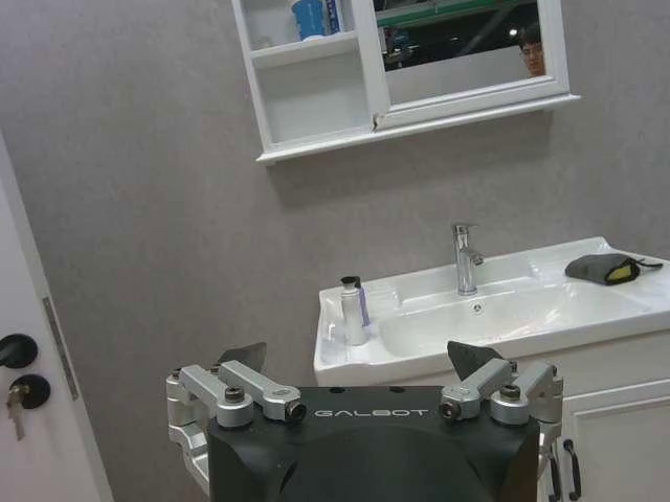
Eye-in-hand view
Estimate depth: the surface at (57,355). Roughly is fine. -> around 619 mm
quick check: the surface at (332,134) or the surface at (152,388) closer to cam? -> the surface at (332,134)
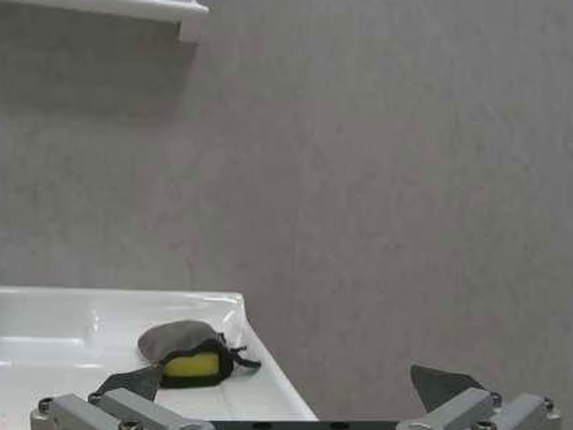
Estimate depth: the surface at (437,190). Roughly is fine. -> around 876 mm
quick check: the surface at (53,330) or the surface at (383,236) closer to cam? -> the surface at (53,330)
